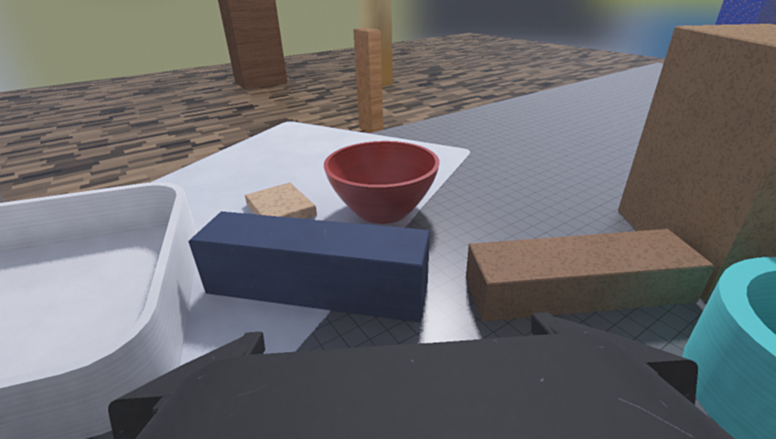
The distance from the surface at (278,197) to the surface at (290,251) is 0.135 m.
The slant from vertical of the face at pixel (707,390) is 0°.
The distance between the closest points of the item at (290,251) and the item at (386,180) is 0.044 m.
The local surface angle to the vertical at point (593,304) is 0°.
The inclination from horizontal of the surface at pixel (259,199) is 0°.
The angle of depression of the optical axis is 31°.
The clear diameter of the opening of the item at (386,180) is 0.086 m.
